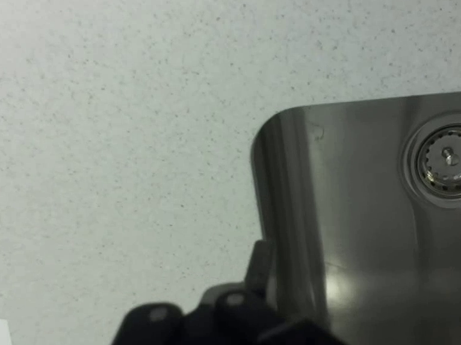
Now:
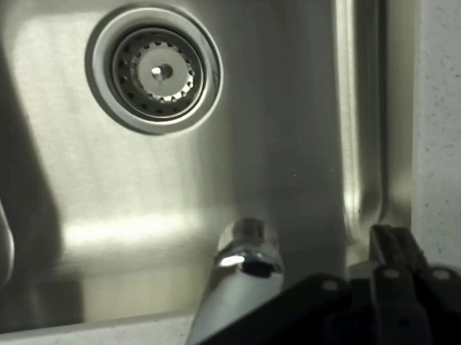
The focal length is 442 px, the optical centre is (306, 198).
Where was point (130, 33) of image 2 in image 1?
[438, 130]
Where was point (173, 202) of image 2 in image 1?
[448, 261]
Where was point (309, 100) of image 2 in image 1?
out of view
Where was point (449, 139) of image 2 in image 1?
out of view
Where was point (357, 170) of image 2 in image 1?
out of view
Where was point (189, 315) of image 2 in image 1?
out of view
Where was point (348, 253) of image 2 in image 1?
out of view
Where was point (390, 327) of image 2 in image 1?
on the gripper
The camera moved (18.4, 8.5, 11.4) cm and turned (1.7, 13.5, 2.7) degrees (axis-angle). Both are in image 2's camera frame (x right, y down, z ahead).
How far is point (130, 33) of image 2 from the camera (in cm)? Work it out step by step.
Same point in image 1: (438, 130)
Lens distortion: small
Corrected for the turn = (438, 130) rotated by (-1.7, -13.5, -2.7) degrees = (327, 142)
Shift in x = 327 - 130 = 197 px
Pixels from centre = 327 - 306 = 21 px
Depth = (focal length * move right - pixels from centre * move ahead) / shift = (442 * 18.4 - 21 * 11.4) / 197 = (8132.8 - 239.4) / 197 = 7893.4 / 197 = 40.1 cm
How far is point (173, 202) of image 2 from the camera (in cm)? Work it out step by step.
Same point in image 1: (448, 261)
Lens distortion: small
Corrected for the turn = (448, 261) rotated by (-1.7, -13.5, -2.7) degrees = (343, 267)
Shift in x = 343 - 173 = 170 px
Pixels from centre = 343 - 306 = 37 px
Depth = (focal length * move right - pixels from centre * move ahead) / shift = (442 * 18.4 - 37 * 11.4) / 170 = (8132.8 - 421.8) / 170 = 7711 / 170 = 45.4 cm
